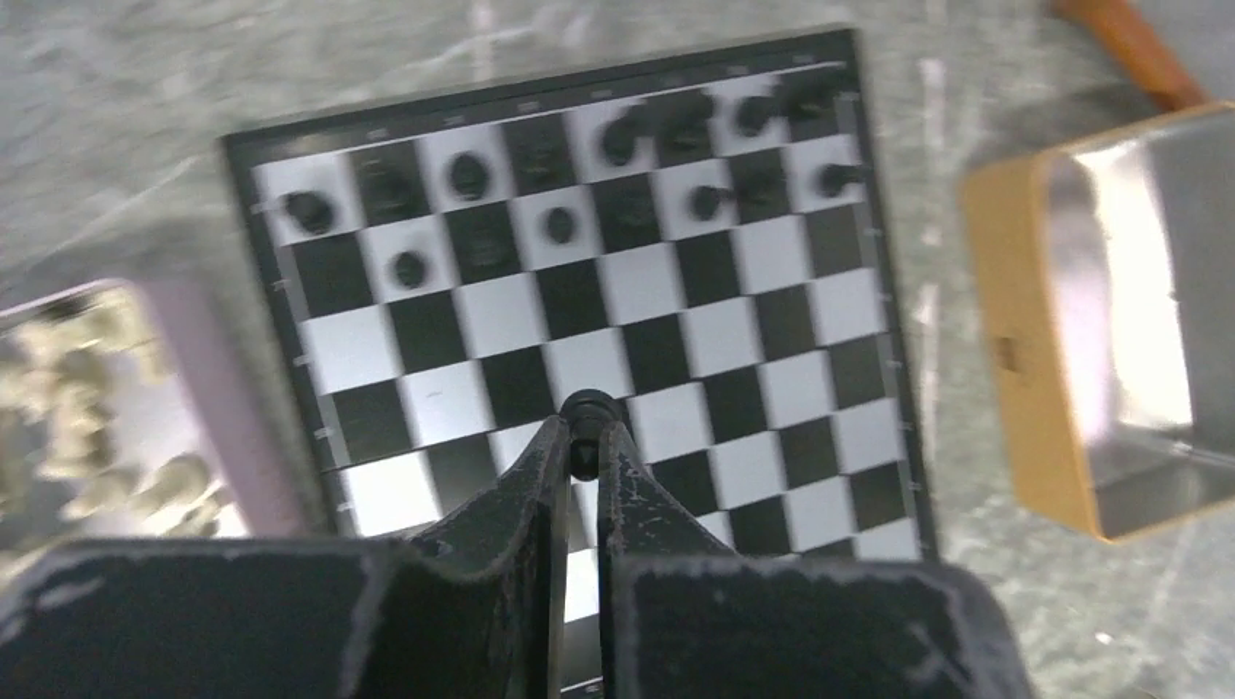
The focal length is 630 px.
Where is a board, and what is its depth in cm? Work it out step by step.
Pixel: (641, 280)
Edge pixels: (295, 389), (892, 291)
Apparent size = √((892 − 295)² + (389 − 291)²) = 605 px
Real size ≈ 27.5 cm
Depth = focal length × real size ÷ apparent size = 630 × 27.5 ÷ 605 = 28.6 cm
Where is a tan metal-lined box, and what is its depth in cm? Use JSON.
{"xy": [1005, 291], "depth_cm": 30.6}
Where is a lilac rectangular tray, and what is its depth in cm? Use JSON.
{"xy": [241, 408], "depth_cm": 26.1}
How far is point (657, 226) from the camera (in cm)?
28.0
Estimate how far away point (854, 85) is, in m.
0.291
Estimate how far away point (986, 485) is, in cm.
34.1
